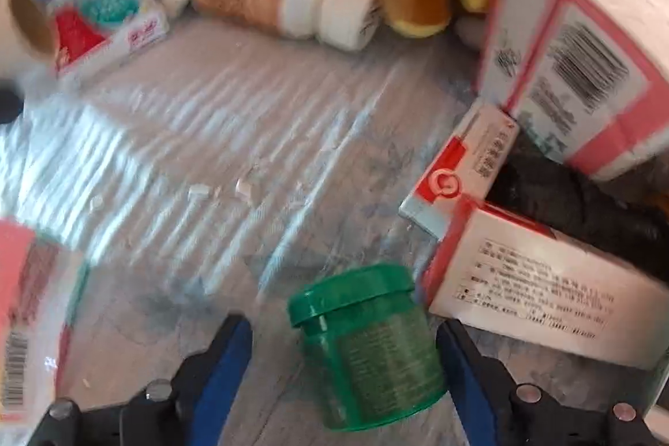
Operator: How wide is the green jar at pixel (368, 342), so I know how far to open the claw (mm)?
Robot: about 36 mm
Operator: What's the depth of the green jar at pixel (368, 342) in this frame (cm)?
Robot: about 8.8 cm
